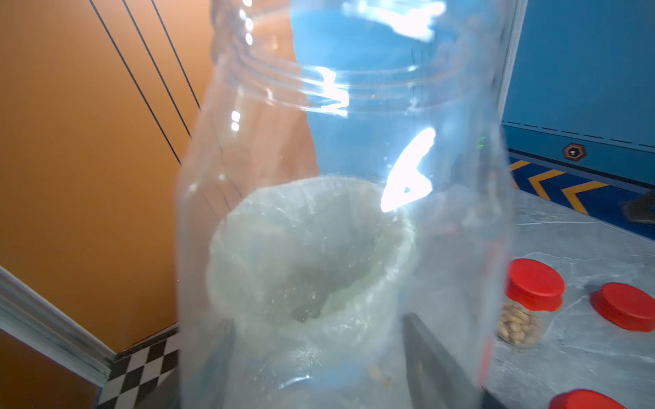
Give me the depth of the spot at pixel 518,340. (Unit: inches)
Somewhere near 14.9 inches.
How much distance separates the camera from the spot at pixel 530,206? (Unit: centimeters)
The spot at pixel 530,206 sits about 62.0 centimeters away.
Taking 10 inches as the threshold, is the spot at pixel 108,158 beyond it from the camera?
yes
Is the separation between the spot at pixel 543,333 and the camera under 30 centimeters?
no
